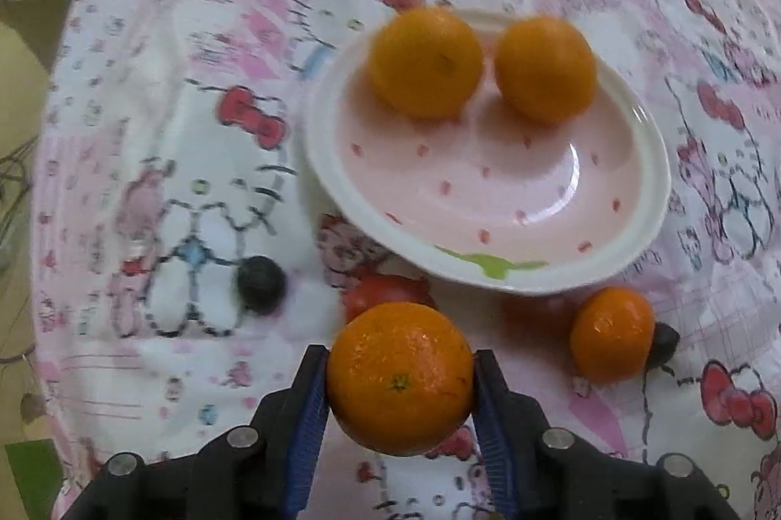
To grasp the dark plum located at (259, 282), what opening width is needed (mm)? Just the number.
22

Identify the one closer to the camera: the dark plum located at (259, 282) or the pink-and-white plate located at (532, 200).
dark plum

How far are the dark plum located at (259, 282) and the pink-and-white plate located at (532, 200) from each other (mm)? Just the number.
141

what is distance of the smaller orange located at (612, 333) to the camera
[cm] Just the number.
15.0

